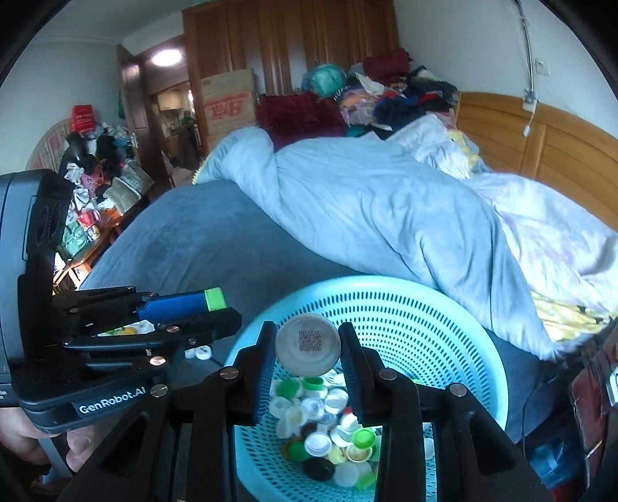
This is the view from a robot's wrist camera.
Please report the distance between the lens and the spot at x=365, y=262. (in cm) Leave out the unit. 54.5
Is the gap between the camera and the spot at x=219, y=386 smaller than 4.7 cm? No
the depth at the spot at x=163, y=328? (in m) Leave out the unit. 0.106
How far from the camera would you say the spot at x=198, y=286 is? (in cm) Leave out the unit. 55.0
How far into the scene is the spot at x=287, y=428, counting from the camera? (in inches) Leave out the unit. 10.2
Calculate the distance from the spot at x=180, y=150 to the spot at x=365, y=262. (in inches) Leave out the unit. 156.7
